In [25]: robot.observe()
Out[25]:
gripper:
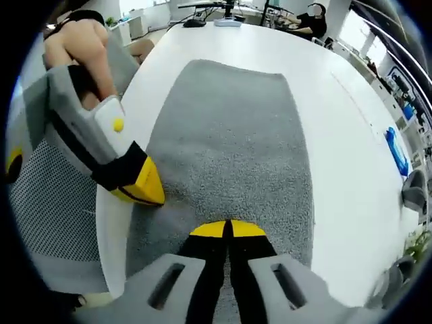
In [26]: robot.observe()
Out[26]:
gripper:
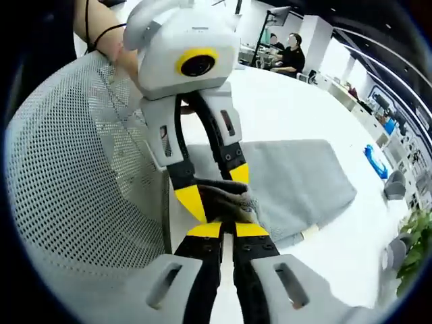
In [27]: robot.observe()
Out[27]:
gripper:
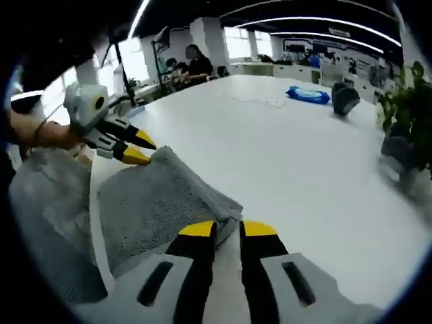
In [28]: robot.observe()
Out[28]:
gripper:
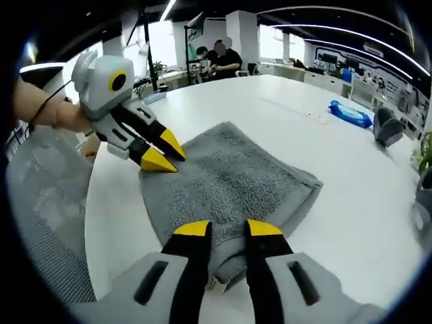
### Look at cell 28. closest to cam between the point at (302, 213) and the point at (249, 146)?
The point at (302, 213) is closer to the camera.

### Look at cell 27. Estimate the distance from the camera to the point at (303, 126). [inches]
About 12.1 inches.

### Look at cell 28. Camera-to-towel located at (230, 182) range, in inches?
The depth is 5.8 inches.

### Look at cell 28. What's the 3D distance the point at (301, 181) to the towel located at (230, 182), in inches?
~2.9 inches

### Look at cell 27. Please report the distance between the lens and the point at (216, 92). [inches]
Depth: 26.3 inches.

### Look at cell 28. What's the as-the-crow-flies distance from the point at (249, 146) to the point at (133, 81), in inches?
About 7.1 inches apart.

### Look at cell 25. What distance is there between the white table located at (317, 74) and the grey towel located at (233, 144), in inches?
14.0 inches or so.

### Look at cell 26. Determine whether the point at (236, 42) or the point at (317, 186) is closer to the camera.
I'd say the point at (236, 42).

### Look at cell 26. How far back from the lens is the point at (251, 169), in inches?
Maybe 9.3 inches.

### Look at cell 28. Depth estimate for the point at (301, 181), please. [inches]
Depth: 5.1 inches.

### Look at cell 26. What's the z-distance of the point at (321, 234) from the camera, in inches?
Its depth is about 6.7 inches.

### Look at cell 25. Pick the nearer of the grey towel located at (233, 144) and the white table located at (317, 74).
The grey towel, by the look of it.

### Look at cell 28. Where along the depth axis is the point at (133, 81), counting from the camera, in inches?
Its depth is about 5.7 inches.

